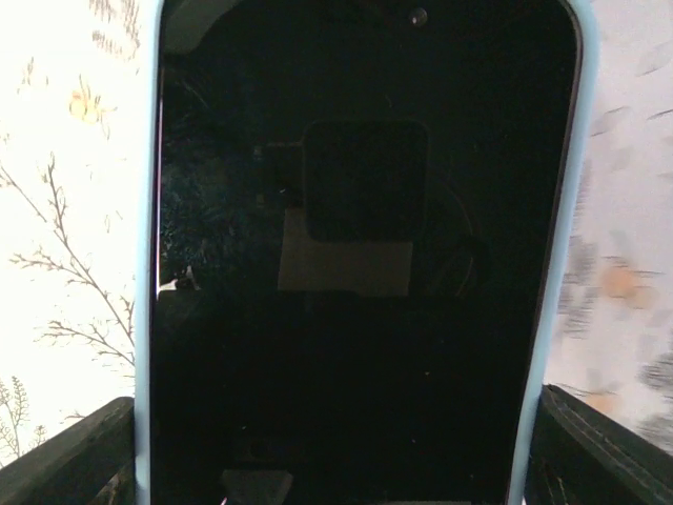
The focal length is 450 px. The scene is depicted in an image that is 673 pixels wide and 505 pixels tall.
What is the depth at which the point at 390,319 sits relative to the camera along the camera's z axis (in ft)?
0.262

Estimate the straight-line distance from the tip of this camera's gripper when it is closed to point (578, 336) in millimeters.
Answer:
109

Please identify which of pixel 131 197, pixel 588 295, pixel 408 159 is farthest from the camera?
pixel 588 295

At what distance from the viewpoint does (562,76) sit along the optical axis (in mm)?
73

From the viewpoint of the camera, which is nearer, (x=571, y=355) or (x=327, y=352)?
(x=327, y=352)

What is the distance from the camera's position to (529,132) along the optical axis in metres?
0.075

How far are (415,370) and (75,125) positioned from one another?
0.390 ft

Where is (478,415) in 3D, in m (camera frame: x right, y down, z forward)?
(0.026, 0.030, 0.083)

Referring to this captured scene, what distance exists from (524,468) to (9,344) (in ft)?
0.487

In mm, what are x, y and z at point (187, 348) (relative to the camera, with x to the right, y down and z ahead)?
(-26, 17, 79)

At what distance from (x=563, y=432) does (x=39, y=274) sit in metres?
0.145

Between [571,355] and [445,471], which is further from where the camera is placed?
[571,355]

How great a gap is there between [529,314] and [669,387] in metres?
0.133

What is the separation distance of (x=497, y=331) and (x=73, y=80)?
13.2 centimetres

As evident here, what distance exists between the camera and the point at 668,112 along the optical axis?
15.2 centimetres

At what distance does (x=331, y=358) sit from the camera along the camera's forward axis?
0.264ft

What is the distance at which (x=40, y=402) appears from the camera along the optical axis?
142 mm

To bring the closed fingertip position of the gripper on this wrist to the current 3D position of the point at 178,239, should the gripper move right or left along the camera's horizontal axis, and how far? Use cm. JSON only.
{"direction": "left", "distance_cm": 2.7}

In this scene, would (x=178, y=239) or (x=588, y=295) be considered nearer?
(x=178, y=239)

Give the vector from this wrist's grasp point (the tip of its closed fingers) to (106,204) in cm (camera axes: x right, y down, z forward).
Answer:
(-7.0, -4.9, 4.0)

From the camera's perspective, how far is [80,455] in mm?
70

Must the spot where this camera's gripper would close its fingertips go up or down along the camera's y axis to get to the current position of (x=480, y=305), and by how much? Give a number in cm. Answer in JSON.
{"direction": "up", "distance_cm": 2.5}

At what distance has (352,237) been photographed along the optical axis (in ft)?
0.253

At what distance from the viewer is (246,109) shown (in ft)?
0.240

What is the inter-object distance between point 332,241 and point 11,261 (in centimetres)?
11.4

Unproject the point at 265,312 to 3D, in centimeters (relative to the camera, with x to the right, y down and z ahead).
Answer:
(-1.2, 1.1, 7.9)

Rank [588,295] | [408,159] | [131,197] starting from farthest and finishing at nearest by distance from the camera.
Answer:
[588,295] > [131,197] > [408,159]
